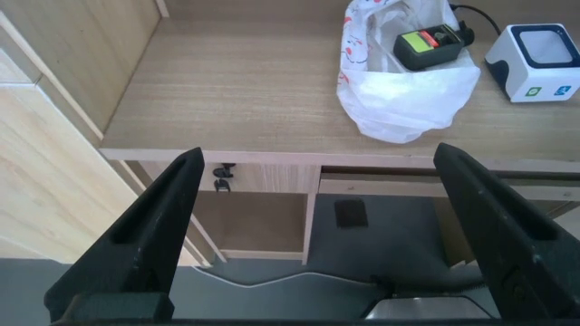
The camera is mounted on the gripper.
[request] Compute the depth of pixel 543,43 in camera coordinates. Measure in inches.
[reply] 18.1 inches.
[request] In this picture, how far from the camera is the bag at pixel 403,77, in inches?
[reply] 14.5 inches.
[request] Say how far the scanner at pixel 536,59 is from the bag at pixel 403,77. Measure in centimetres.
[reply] 24.4 centimetres.
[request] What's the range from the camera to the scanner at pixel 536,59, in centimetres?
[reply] 44.4 centimetres.
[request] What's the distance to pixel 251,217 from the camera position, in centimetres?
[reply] 101.3 centimetres.
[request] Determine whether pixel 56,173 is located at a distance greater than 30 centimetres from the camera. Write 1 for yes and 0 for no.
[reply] 1
